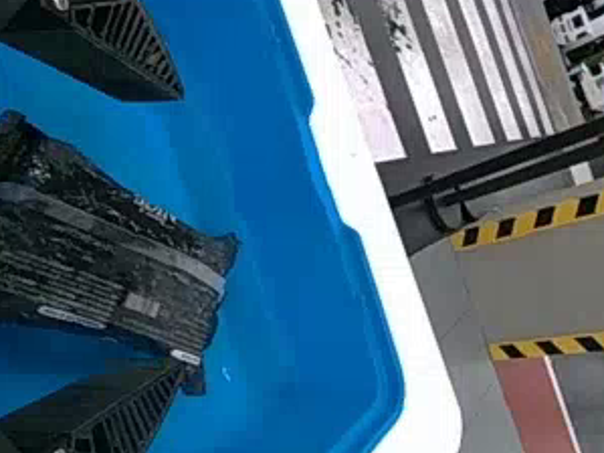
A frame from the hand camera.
Q: Would you say the surface at [295, 249] is behind the black packet at pixel [104, 253], depth-wise, from the camera's view?
A: yes
